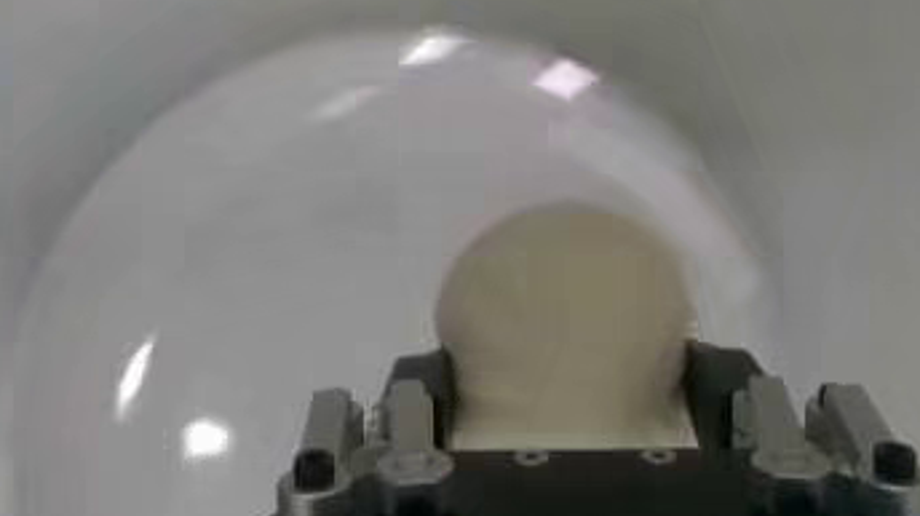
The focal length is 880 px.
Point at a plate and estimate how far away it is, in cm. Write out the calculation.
Position in the image: (209, 354)
Edge pixels: (18, 466), (679, 139)
Size in the image = sqrt((679 - 18)^2 + (466 - 139)^2) = 737 px
True size ≈ 29.1 cm
Depth = focal length * true size / size in the image = 880 * 29.1 / 737 = 34.7 cm
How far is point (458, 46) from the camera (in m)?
0.362
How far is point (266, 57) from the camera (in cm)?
37.1
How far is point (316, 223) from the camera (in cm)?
36.7
